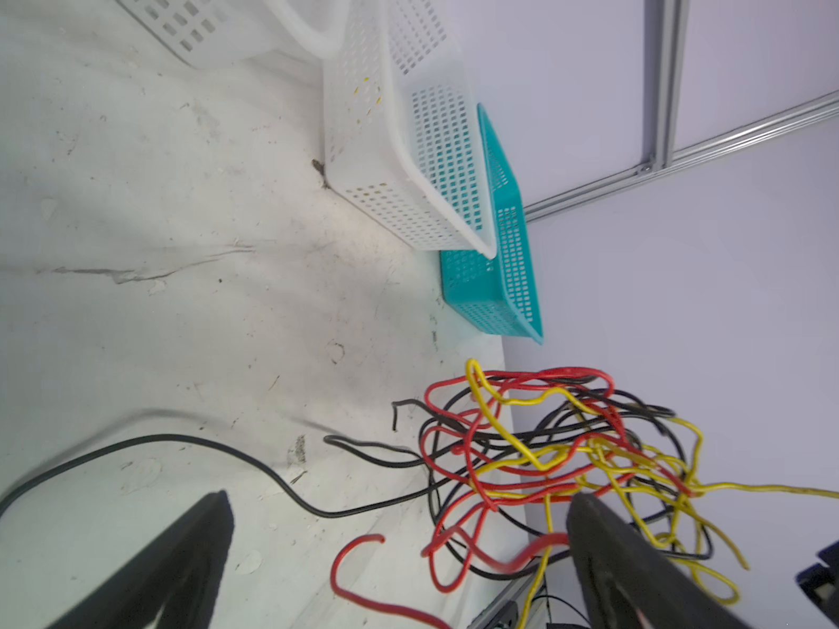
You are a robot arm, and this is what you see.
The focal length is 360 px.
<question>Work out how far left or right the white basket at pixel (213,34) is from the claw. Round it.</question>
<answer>left 4 inches</answer>
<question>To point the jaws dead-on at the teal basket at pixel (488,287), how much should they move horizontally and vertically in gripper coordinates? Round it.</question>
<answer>right 5 inches, then down 4 inches</answer>
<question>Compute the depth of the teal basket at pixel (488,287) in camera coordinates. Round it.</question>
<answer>20 inches</answer>
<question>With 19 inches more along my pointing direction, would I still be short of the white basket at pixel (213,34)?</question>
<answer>no</answer>
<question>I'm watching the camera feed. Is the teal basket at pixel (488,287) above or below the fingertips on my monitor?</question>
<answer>above</answer>
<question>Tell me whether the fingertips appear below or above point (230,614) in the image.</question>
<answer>above</answer>
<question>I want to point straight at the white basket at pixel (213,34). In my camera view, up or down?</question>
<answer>up</answer>
